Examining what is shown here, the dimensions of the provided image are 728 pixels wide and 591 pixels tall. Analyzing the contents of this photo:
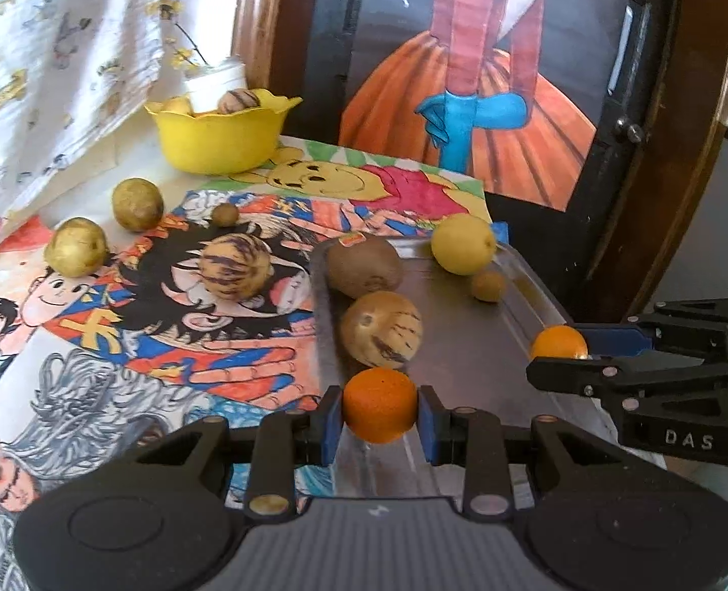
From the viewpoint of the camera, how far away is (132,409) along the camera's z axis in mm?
177

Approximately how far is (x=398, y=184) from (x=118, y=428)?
46.3 centimetres

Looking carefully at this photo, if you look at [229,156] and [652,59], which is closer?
[229,156]

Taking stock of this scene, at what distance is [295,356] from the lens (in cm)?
23.8

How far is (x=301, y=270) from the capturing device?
318 millimetres

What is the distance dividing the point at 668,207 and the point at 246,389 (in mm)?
846

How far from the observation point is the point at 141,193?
1.008 feet

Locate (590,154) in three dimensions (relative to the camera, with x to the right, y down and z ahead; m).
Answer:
(0.551, -0.353, 0.752)

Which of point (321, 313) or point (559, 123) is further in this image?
point (559, 123)

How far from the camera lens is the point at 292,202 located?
39.2 centimetres

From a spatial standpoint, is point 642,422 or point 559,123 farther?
point 559,123

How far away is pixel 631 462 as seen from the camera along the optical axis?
0.06 metres

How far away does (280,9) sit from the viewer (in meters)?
0.47

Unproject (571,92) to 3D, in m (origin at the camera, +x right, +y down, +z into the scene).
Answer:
(0.470, -0.470, 0.671)

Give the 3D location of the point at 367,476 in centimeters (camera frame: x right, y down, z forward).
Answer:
(0.1, 9.0, 17.2)

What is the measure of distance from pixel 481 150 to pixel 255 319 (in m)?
0.72

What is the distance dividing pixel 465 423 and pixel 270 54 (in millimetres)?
631

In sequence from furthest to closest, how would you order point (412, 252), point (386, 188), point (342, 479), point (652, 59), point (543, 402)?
point (652, 59)
point (386, 188)
point (412, 252)
point (543, 402)
point (342, 479)

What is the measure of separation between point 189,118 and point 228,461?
417 mm

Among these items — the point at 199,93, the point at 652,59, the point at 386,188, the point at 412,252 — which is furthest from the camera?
the point at 652,59

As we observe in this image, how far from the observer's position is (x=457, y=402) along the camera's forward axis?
221 millimetres

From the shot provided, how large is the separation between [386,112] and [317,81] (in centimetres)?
16.9

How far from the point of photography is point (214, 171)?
443 millimetres
